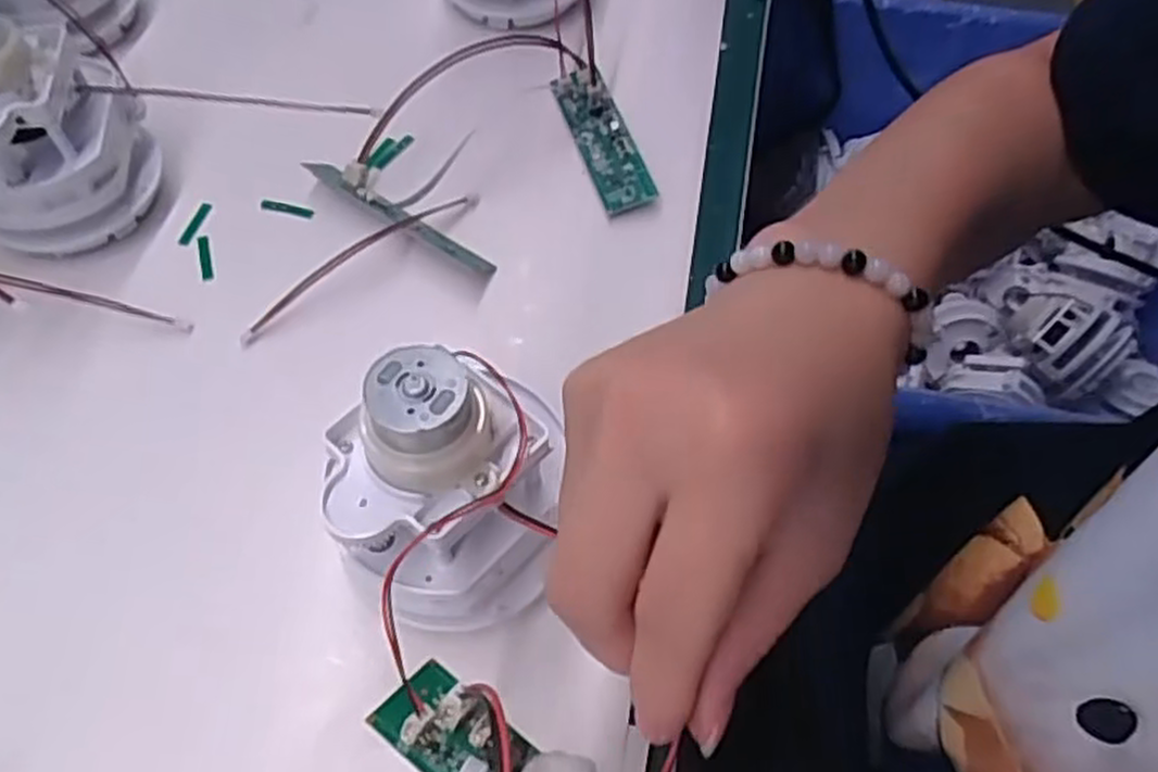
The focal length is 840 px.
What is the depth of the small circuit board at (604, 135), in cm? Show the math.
Opposite edges: (571, 71), (637, 211)
Physical span ≈ 6.4 cm
Apparent span = √((637 − 571)² + (211 − 71)²) = 155 px
Depth = focal length × physical span ÷ apparent span = 840 × 6.4 ÷ 155 = 34.7 cm
